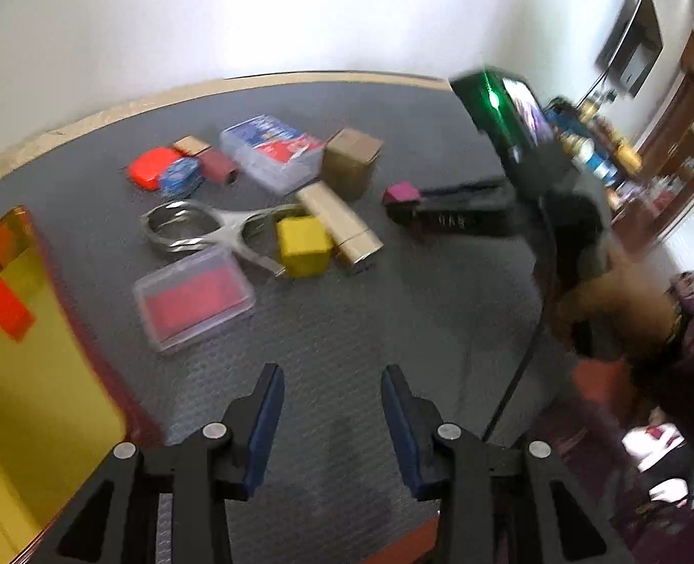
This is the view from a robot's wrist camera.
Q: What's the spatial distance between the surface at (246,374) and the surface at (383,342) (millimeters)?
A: The distance separating the surface at (246,374) and the surface at (383,342) is roughly 96 mm.
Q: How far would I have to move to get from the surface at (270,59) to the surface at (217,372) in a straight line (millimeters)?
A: The Euclidean distance from the surface at (270,59) to the surface at (217,372) measures 500 mm.
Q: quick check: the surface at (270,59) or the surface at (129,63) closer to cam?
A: Between the surface at (270,59) and the surface at (129,63), the one closer to the camera is the surface at (129,63).
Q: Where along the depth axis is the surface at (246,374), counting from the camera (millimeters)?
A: The surface at (246,374) is at a depth of 189 mm.
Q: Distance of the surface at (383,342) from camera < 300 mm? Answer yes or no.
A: Yes.
